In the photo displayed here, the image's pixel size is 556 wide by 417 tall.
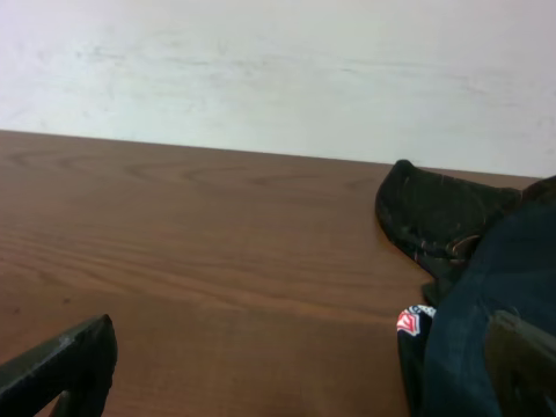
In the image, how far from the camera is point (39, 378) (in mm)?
71

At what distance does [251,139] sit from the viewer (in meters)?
0.619

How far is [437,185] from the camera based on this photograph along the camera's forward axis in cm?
51.2

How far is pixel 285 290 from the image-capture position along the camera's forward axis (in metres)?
0.351

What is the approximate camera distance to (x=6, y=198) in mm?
493

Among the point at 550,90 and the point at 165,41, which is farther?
the point at 165,41

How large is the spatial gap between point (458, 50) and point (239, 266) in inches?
16.15

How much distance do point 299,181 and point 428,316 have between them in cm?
28.0

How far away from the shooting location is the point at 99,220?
449 mm

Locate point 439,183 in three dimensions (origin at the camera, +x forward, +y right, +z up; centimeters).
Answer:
(51.8, 22.8, 3.5)

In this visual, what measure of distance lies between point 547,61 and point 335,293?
0.432 meters

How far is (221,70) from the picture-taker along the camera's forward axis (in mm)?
574

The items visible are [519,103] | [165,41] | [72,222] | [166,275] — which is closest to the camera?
[166,275]

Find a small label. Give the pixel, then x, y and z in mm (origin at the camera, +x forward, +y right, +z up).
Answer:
[410,321], at (312, 112, -96)

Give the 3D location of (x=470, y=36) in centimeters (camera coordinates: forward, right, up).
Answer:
(48.4, 25.7, 22.9)

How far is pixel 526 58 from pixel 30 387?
23.84 inches

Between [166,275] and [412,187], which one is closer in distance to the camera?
[166,275]

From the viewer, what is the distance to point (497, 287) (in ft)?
1.038
